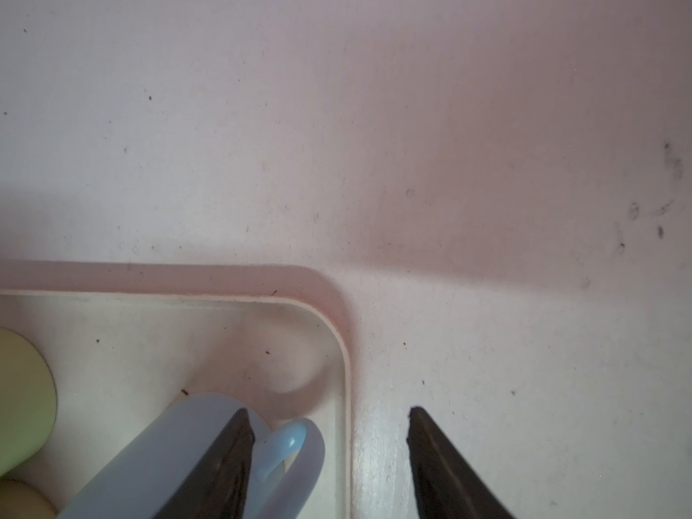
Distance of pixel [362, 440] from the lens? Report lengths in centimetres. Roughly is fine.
16
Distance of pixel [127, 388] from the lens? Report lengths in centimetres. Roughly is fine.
16
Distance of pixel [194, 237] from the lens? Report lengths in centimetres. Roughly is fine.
16
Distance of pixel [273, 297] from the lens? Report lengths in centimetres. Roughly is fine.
15
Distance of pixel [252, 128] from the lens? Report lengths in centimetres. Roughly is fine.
15
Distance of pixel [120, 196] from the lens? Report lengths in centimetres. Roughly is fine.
16
